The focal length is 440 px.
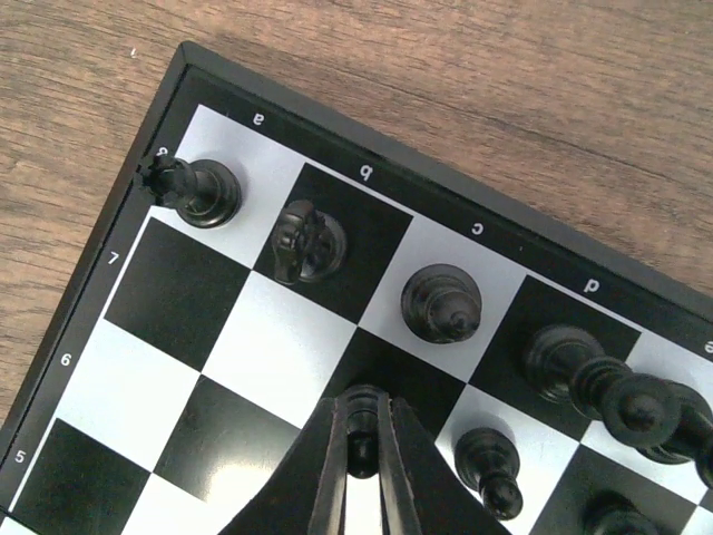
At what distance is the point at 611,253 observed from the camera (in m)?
0.11

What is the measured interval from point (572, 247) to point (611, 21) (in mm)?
69

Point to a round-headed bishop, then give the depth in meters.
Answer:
(442,302), 0.080 meters

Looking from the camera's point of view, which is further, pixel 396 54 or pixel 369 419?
pixel 396 54

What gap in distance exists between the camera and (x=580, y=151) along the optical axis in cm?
12.3

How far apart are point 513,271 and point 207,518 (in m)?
0.10

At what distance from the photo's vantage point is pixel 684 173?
0.397ft

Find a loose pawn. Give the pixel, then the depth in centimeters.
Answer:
[490,466], 10.1 centimeters

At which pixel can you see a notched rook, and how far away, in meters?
(195,190), 0.094 meters

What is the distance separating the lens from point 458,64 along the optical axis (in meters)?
0.13

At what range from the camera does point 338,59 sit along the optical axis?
12.9 centimetres

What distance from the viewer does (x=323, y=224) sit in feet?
0.33

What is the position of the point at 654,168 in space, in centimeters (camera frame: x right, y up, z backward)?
(8.5, 2.8, -12.2)

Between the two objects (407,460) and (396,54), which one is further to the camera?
(396,54)

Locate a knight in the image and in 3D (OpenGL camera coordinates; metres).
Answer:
(306,239), at (-0.009, 0.006, -0.087)

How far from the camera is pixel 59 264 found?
138 millimetres

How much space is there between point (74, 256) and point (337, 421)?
107 millimetres

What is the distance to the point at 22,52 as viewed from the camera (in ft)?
0.45

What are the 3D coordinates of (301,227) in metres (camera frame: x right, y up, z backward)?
(-0.010, 0.008, -0.084)

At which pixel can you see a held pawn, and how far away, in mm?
(359,416), 92 mm

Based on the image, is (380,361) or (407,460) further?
(380,361)

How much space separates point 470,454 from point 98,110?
0.485 feet
